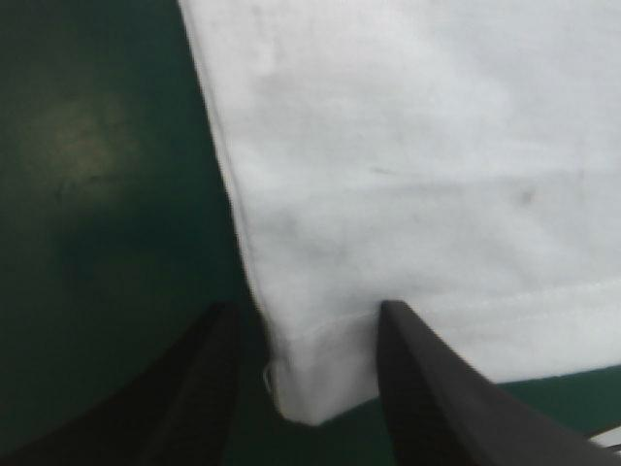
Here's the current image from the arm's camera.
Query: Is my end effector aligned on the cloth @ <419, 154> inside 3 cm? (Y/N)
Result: N
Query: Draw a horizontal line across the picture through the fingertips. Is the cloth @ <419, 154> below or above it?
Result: above
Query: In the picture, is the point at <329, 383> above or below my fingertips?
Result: below
